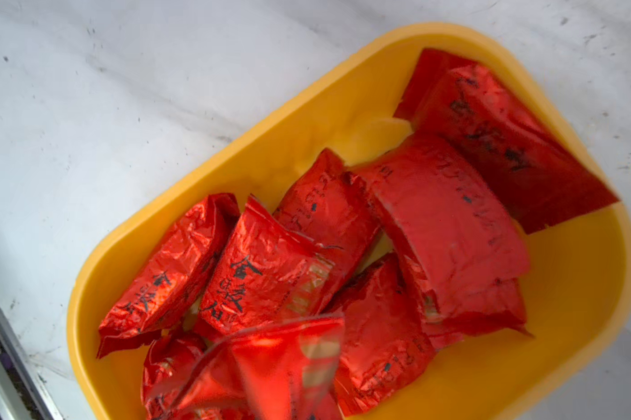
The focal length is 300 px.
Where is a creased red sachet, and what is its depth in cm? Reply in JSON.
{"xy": [460, 105], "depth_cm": 15.2}
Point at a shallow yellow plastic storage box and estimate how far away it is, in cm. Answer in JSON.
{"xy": [490, 376], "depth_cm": 14.9}
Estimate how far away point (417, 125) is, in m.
0.190
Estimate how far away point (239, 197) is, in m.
0.173
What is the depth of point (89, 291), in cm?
14.1
